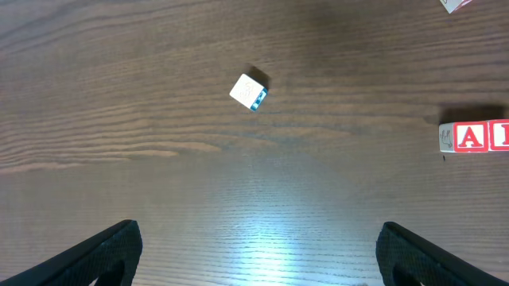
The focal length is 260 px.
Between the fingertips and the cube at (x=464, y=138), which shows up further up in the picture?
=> the cube at (x=464, y=138)
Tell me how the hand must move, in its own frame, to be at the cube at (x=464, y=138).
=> right by 20.3 cm, down by 3.3 cm and forward by 15.6 cm
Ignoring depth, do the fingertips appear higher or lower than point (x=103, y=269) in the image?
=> higher
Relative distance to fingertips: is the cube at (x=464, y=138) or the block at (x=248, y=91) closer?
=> the block
